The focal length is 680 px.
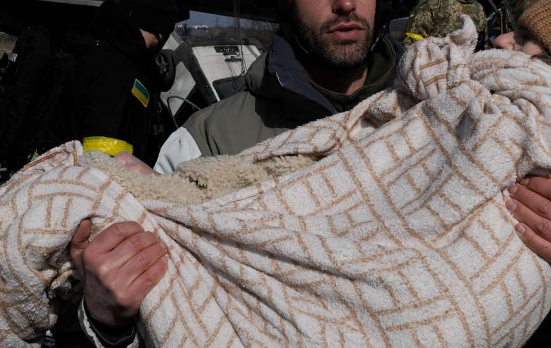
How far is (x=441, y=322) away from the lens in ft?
4.78

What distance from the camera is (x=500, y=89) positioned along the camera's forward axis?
167 cm

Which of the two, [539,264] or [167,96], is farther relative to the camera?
[167,96]

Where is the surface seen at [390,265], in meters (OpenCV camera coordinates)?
(0.26, 0.20, 1.52)

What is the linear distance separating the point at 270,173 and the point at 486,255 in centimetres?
68

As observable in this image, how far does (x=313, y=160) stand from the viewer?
1.94 meters

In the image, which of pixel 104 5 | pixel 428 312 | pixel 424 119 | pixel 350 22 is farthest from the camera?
pixel 104 5

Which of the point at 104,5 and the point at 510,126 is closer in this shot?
the point at 510,126

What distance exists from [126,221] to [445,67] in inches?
36.6

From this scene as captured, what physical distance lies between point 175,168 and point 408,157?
2.99ft

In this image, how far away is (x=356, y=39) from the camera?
249 centimetres

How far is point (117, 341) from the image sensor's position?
1.85 metres

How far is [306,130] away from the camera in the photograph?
199 centimetres

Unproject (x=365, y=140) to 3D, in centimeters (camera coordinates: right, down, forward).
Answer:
(24, -9, 184)

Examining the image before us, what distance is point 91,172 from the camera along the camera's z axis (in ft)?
6.02

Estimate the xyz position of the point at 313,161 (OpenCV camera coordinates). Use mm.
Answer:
(109, -35, 1936)

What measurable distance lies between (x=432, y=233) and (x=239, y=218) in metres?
0.48

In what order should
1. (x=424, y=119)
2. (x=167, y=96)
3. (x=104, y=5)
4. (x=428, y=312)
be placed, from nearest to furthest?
(x=428, y=312)
(x=424, y=119)
(x=104, y=5)
(x=167, y=96)

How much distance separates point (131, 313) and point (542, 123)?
1103mm

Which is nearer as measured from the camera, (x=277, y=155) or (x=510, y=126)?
(x=510, y=126)

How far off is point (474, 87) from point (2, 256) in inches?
50.7

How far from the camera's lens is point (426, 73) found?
1.82 m

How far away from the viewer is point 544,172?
1.58m
